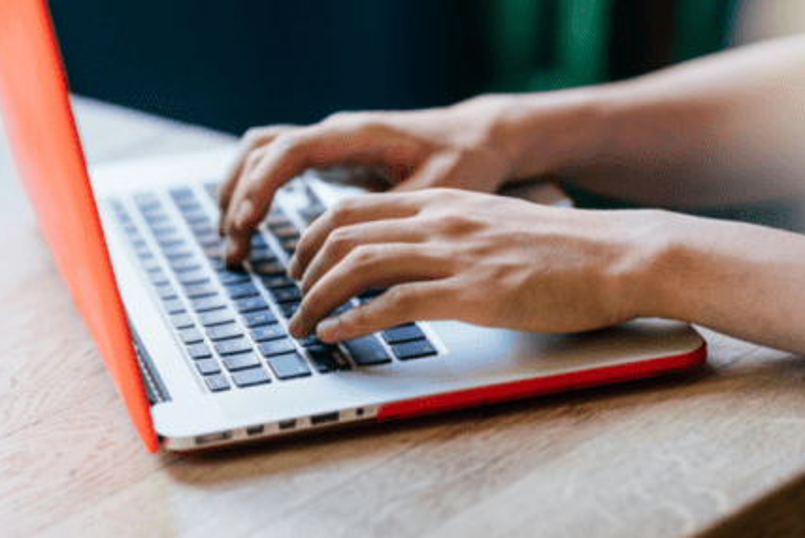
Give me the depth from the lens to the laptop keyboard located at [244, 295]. 64.7 centimeters.
